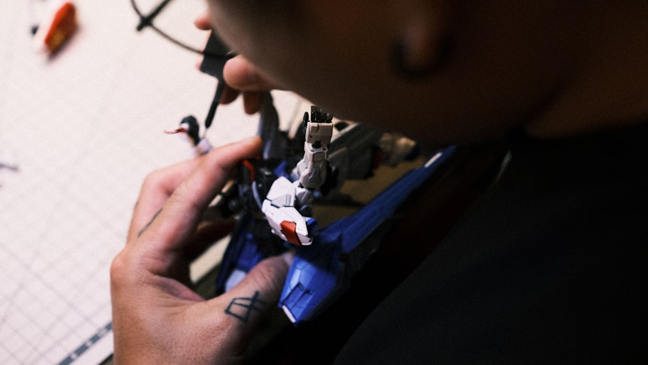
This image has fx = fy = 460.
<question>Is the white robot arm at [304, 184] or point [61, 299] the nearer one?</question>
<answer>The white robot arm at [304, 184].</answer>
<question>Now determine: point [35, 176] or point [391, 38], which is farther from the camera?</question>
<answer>Point [35, 176].</answer>
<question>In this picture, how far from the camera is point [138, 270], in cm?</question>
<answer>About 22.8 cm.</answer>
